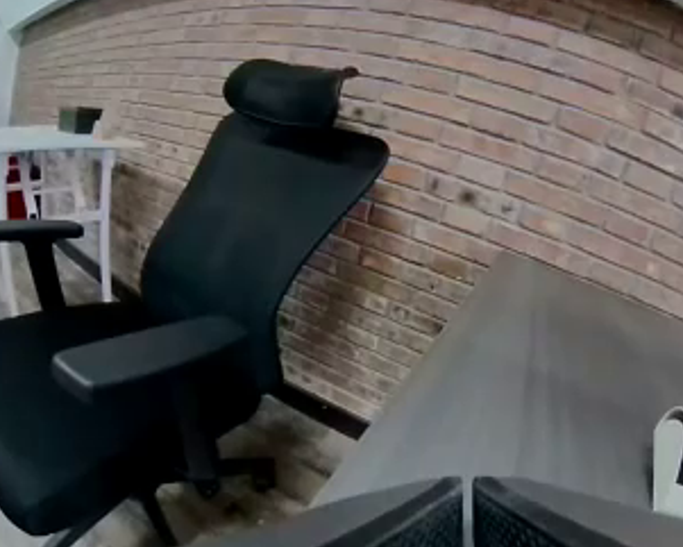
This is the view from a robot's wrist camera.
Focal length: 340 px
Point (411,334) appears at a camera distance of 88.8 cm.
In this image, the depth of point (559,284) is roughly 54.3 cm.
Out of point (620,489) and point (645,289), the one further from the camera is point (645,289).
